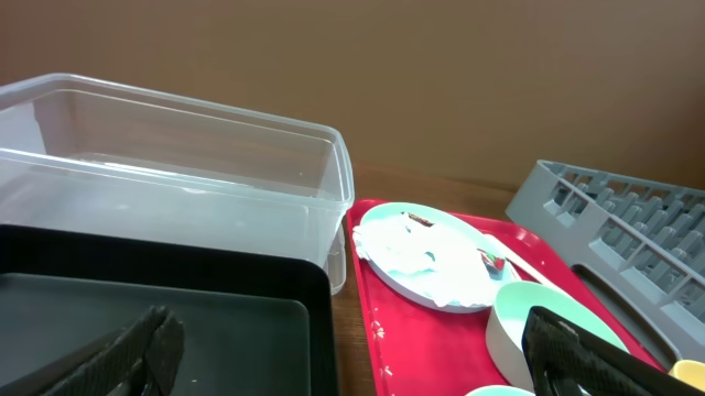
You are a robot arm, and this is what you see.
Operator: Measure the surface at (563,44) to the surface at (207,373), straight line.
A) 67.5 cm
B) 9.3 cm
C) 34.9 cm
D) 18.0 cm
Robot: A
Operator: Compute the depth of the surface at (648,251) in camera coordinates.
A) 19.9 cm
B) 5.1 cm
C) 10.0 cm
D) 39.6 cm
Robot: D
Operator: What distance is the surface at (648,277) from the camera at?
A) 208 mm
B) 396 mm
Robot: B
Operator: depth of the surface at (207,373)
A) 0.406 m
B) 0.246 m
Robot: B
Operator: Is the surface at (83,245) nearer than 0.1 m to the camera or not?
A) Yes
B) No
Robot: B
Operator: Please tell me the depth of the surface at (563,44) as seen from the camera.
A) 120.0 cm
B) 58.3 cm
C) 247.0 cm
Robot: B
